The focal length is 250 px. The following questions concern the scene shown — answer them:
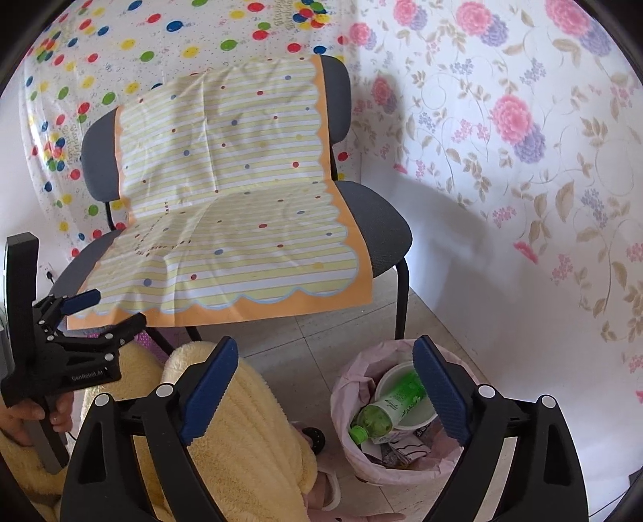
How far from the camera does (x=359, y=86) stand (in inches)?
29.69

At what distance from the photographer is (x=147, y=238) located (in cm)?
43.4

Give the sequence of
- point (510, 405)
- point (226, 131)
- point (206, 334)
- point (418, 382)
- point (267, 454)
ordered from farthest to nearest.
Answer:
point (206, 334), point (226, 131), point (418, 382), point (267, 454), point (510, 405)

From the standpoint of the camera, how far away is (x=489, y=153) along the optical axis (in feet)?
1.394

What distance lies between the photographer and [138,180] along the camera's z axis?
1.575 ft

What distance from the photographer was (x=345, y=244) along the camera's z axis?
0.368 meters

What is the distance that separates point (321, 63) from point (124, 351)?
28.84 inches

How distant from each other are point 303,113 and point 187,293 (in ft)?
1.570

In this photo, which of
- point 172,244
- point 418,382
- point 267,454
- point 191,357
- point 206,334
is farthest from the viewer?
point 206,334

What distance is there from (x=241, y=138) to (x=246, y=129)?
1.00 inches

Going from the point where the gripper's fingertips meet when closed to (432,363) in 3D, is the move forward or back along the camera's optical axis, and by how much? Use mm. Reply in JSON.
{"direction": "back", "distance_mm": 40}

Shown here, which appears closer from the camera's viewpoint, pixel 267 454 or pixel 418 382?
pixel 267 454

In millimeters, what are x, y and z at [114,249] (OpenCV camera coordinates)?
(-503, -60, 435)

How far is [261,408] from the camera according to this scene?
28.9cm

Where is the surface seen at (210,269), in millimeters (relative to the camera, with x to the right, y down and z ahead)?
(-169, -6, 342)

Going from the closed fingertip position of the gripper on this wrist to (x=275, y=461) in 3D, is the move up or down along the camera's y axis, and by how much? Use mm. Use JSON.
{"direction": "down", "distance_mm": 202}

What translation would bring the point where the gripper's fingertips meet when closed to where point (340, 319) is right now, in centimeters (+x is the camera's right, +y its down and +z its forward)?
(5.4, 11.8, 71.1)

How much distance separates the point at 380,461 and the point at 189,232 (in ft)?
1.927

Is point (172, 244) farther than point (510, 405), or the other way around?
point (172, 244)

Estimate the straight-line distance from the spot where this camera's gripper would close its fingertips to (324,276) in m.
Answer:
0.209

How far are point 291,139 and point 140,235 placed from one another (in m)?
0.434

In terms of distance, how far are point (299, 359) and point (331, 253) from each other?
1.595 feet

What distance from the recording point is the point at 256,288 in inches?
12.91

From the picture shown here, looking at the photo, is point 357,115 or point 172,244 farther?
point 357,115

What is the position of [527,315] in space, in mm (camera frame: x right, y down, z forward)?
(491, 100, 443)

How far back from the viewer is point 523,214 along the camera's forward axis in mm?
399

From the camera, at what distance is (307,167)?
58.3 centimetres
